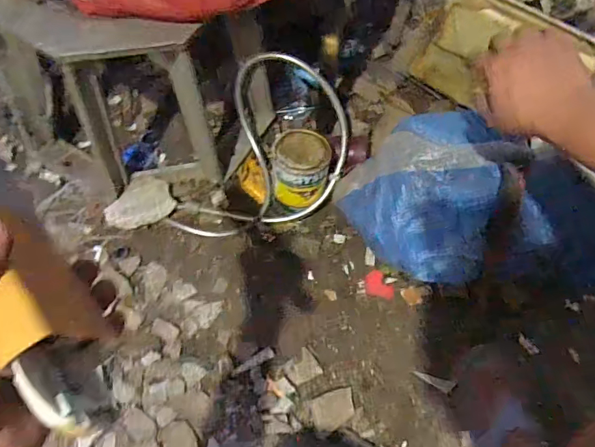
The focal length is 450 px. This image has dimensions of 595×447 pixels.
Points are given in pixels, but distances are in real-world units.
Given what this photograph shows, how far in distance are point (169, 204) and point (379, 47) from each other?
627mm

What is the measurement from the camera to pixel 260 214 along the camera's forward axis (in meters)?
0.872

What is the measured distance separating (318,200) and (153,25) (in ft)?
1.317

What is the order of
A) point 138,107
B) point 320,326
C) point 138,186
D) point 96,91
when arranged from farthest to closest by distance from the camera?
point 138,107
point 138,186
point 320,326
point 96,91

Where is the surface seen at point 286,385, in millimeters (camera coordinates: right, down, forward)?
(-19, 264, 731)

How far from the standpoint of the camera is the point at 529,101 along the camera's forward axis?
400mm

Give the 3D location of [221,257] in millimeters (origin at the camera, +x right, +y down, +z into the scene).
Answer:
(-141, 62, 825)

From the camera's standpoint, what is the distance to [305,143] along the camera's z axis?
0.810m

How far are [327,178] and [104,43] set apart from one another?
1.399 ft

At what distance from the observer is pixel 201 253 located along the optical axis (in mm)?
827

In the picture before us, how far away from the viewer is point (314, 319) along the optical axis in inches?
30.76

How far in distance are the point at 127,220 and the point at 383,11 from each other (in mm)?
759

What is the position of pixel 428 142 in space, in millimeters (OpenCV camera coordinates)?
(202, -125, 690)

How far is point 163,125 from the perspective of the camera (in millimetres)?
986

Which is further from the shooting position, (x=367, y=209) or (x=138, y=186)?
(x=138, y=186)

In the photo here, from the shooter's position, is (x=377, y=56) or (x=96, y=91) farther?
(x=377, y=56)

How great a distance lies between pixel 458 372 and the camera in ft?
2.483

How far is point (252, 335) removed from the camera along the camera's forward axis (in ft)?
2.500

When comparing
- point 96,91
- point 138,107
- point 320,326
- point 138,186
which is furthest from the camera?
point 138,107

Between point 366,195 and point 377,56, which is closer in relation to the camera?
point 366,195

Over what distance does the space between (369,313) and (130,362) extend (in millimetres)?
411

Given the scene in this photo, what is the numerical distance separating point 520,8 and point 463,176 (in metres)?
0.339

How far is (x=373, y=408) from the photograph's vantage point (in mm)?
731
